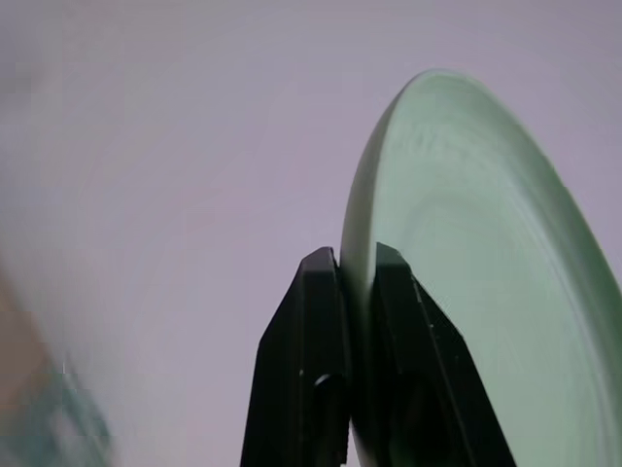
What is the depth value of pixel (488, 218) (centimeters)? 17.4 cm.
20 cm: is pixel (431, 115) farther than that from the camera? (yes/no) No.
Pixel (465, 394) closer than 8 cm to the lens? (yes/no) Yes.
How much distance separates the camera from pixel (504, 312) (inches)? 6.4 in.
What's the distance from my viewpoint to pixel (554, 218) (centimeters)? 20.1 cm.
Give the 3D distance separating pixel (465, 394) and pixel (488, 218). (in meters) 0.132 m.
